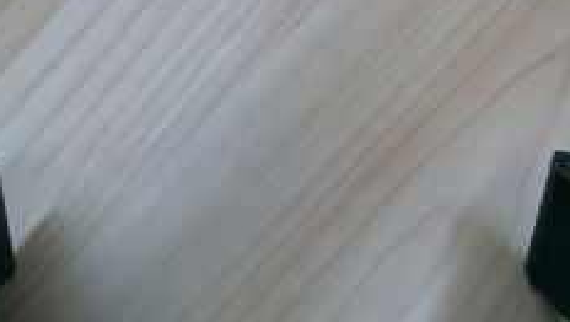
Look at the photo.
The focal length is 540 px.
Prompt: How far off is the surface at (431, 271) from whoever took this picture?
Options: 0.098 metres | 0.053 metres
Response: 0.098 metres

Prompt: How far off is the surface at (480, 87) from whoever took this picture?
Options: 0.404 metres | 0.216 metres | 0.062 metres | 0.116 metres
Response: 0.116 metres

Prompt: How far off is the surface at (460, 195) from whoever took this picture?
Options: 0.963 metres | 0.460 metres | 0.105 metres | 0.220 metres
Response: 0.105 metres

